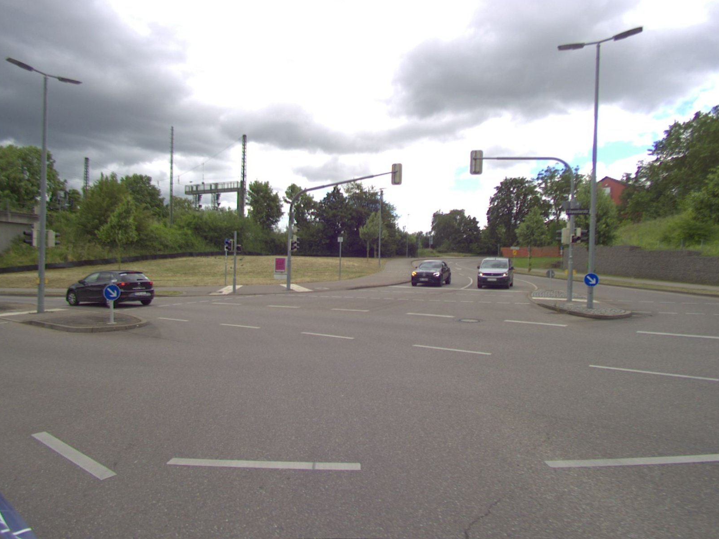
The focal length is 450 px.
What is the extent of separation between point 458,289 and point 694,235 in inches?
930

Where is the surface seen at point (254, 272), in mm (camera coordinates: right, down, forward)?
(-8606, 272, 36411)

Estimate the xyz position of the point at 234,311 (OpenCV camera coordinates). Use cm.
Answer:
(-456, 148, 1615)

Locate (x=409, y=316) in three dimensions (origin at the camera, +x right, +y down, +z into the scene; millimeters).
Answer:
(1514, 1368, 13683)

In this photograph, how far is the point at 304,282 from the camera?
29433 millimetres

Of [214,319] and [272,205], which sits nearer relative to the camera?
[214,319]

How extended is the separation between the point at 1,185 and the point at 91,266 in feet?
115

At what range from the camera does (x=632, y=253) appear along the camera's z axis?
4106cm

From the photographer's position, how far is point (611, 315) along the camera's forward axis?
12.5 m

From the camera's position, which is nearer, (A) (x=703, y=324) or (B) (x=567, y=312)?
(A) (x=703, y=324)

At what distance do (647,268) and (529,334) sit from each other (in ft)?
115

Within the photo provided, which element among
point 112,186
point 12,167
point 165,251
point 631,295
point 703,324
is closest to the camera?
point 703,324

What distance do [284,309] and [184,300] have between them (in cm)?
773

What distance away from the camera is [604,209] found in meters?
34.7

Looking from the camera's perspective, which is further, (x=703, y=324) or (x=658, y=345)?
(x=703, y=324)

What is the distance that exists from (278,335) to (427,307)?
7207 millimetres

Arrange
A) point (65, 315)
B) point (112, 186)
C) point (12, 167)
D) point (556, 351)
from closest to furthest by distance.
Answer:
point (556, 351) → point (65, 315) → point (112, 186) → point (12, 167)

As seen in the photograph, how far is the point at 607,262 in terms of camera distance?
45341mm

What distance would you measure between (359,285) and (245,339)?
1836cm

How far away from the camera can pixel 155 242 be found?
44882 mm

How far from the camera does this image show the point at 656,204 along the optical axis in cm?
5856

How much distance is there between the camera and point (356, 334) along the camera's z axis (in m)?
10.3

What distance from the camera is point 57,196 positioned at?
214 feet
